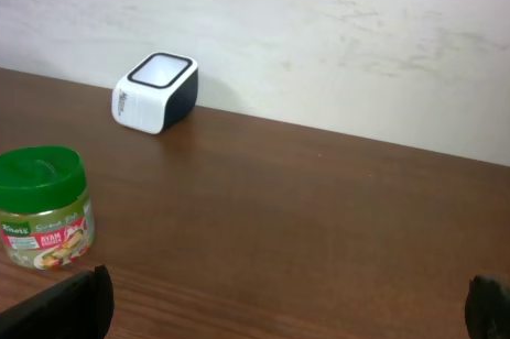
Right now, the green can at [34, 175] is twenty-five centimetres from the gripper tips.
